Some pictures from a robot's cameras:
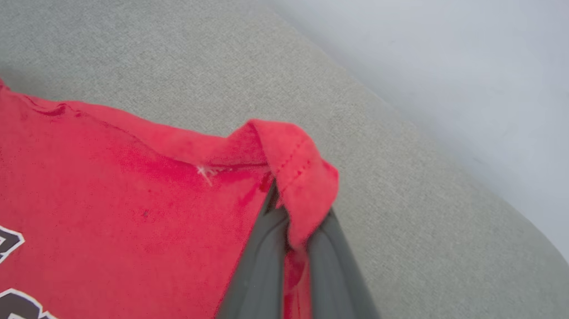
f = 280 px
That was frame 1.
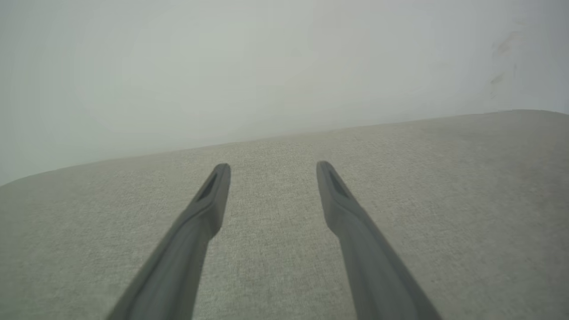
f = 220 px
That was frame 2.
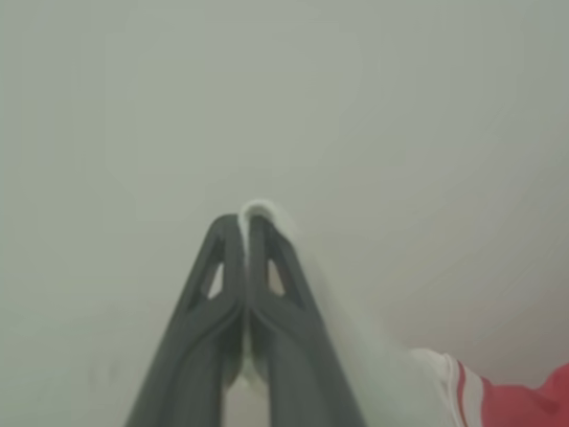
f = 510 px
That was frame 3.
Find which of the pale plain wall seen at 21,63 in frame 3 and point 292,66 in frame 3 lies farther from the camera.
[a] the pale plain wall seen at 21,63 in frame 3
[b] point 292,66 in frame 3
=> b
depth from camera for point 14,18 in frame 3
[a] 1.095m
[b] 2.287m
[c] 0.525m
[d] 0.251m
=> d
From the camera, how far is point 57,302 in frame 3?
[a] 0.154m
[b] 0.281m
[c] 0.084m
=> b
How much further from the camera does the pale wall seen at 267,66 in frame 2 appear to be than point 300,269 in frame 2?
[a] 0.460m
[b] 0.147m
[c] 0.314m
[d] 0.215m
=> c
